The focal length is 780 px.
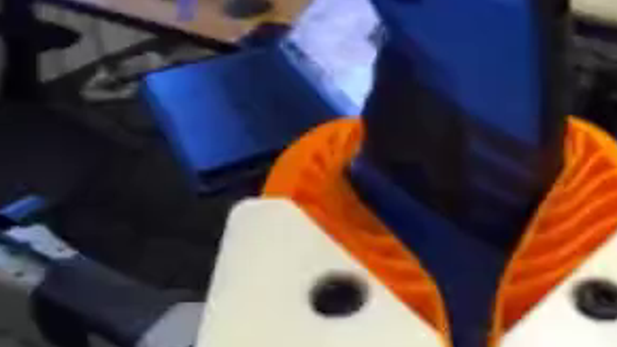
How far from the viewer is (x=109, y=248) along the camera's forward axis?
2406 millimetres

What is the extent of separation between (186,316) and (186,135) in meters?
0.632

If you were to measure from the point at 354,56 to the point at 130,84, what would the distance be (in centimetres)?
218.8

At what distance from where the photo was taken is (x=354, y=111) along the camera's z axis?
1180mm

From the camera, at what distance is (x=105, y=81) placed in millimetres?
3256

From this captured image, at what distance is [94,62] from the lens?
3.326m

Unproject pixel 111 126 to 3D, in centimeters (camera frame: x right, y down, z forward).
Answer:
(-69.5, -17.8, 297.4)

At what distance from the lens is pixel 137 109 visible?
3.108 meters

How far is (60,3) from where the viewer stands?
1.886 meters

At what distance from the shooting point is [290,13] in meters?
1.865

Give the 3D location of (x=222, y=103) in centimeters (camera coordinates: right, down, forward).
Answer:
(-12.8, -10.9, 122.4)

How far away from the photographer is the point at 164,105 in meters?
1.221

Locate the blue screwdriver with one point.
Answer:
(458,71)
